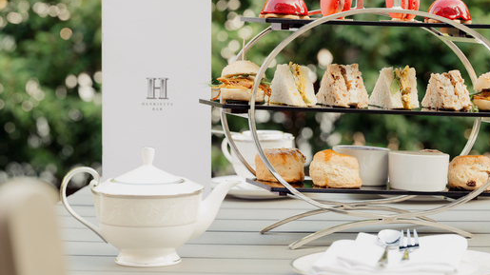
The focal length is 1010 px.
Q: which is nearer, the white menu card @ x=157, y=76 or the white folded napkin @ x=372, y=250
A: the white folded napkin
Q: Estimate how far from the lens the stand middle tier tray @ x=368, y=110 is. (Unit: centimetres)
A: approximately 134.4 centimetres
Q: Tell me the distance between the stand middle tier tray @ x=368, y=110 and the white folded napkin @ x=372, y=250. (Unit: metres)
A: approximately 0.241 metres
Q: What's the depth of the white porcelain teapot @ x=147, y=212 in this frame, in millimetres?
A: approximately 1196 millimetres
